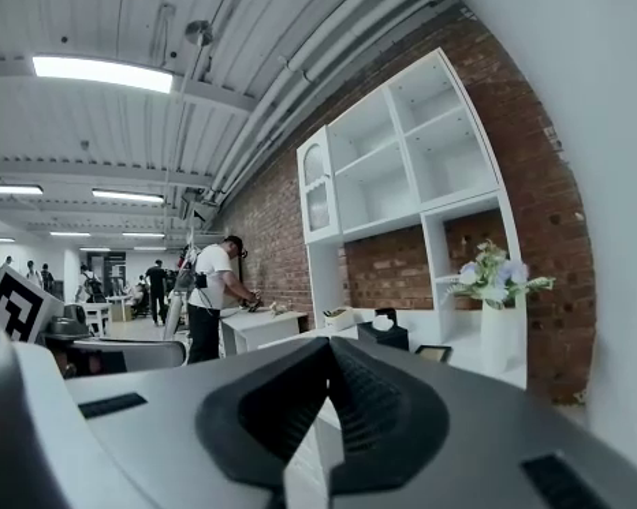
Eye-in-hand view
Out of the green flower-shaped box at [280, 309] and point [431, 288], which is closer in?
Not in view.
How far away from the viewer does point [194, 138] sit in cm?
219.3
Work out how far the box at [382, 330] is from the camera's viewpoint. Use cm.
70.3
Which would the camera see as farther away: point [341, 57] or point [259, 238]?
point [259, 238]
